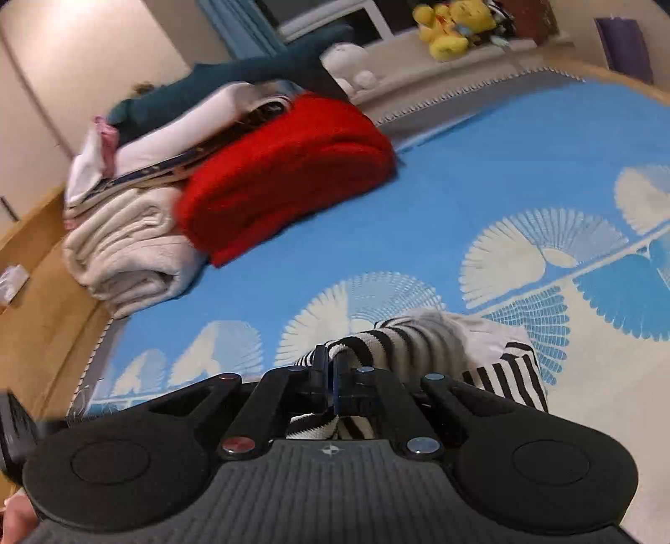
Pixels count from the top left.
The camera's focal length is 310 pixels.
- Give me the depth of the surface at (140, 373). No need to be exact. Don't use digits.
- sixty-nine centimetres
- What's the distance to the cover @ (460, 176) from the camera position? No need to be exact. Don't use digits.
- sixty centimetres
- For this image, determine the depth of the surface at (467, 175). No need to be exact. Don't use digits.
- fifty-nine centimetres
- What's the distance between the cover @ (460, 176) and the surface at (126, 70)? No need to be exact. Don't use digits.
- one hundred thirty-six centimetres
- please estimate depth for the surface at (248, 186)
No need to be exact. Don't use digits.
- seventy centimetres
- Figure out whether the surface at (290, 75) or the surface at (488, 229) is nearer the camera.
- the surface at (488, 229)
